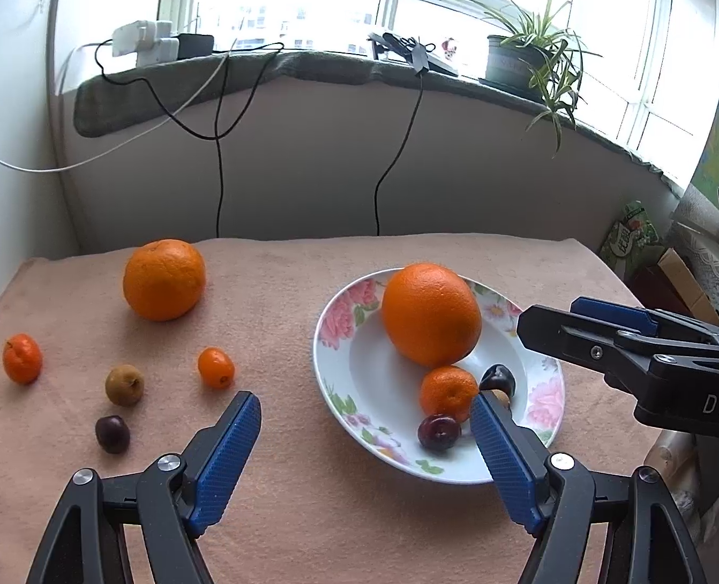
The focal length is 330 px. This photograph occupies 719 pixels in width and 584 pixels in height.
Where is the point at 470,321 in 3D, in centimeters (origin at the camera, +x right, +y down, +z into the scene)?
(7.0, 1.8, 19.9)

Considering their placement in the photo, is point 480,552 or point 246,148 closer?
point 480,552

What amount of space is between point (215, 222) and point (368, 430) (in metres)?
0.386

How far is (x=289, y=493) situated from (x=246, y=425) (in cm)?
8.3

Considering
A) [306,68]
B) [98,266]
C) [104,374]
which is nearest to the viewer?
[104,374]

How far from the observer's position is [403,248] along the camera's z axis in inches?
13.93

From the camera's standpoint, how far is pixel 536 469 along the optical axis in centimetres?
6.5

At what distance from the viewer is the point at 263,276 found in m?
0.288

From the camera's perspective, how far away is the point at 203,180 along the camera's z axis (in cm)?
39.4

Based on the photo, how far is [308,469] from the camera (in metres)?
0.166

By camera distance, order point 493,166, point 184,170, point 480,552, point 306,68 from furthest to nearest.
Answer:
point 493,166 → point 184,170 → point 306,68 → point 480,552

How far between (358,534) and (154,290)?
20.8 cm

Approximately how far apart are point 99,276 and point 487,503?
1.247 ft

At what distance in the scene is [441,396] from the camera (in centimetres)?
17.9

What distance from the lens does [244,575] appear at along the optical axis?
11.0cm

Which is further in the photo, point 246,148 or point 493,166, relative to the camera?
point 493,166

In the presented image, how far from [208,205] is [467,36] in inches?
46.57

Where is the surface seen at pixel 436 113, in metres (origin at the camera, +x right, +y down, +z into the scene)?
(0.110, -0.260, 0.419)

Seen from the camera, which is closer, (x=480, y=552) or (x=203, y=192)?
(x=480, y=552)

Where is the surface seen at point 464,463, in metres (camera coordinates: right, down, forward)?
(0.057, 0.093, 0.155)

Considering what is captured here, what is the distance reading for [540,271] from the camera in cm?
36.4

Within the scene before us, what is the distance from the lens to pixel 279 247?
0.325m

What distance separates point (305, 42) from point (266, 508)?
127.1cm
